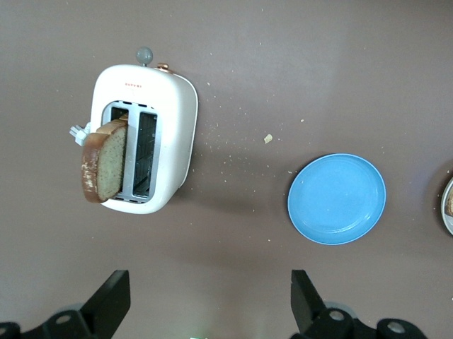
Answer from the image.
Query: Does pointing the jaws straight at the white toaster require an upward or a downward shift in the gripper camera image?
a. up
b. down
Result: a
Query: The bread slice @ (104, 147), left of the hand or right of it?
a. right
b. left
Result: b
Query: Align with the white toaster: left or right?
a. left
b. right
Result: a
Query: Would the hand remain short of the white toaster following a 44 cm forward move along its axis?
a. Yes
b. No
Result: b
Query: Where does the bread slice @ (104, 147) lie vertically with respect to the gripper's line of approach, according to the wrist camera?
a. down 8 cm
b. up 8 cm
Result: b
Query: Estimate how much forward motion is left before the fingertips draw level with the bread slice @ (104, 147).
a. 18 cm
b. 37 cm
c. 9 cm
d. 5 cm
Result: a
